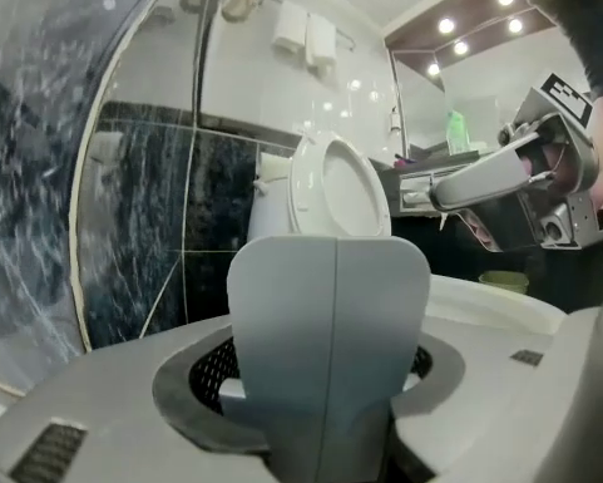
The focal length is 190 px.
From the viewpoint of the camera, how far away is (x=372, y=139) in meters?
0.919

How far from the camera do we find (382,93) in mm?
947

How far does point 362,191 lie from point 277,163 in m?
0.302

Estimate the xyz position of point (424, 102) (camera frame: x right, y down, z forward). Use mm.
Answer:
(982, -1080, 1087)

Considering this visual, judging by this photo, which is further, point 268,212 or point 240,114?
point 240,114

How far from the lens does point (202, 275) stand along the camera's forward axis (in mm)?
598

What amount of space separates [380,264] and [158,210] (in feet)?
0.848

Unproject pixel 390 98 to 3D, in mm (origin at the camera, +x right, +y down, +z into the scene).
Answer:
(607, -957, 987)

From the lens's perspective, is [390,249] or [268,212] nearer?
[390,249]

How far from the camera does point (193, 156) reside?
21.04 inches

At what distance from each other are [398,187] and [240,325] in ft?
2.908

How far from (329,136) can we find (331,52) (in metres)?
0.542

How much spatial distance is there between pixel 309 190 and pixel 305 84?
0.637 m

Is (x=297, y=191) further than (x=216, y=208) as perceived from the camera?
No

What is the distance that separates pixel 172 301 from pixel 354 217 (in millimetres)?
501

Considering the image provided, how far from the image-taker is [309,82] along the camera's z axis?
69.5cm

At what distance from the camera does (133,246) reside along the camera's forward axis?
0.129 m

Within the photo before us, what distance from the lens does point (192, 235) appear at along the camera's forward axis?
1.865ft

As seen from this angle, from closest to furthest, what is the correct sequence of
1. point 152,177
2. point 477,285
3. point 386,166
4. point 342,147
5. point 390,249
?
point 390,249
point 152,177
point 477,285
point 342,147
point 386,166

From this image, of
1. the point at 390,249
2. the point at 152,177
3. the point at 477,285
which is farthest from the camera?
the point at 477,285

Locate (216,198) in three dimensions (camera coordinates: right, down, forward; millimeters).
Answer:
(-284, -136, 590)

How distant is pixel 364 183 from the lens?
581mm

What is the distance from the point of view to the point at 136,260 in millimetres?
136
